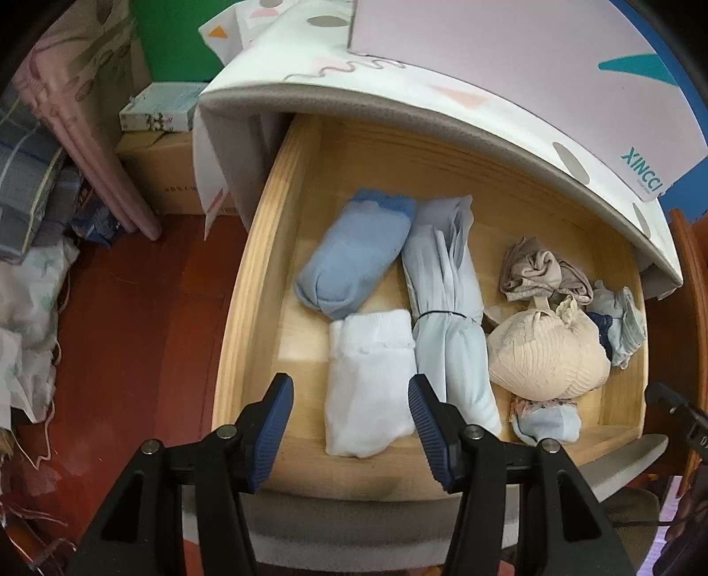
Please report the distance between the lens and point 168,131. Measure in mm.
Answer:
The camera is 348 mm from point 168,131.
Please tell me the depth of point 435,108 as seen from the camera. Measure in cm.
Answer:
Estimated at 9.4 cm.
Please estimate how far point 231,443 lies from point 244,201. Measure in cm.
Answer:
Around 16.9 cm, point to point.
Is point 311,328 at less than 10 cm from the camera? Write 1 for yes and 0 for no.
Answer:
0
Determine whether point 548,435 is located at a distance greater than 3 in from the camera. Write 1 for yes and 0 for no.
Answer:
1
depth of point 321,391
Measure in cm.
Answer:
19.2 cm from the camera.
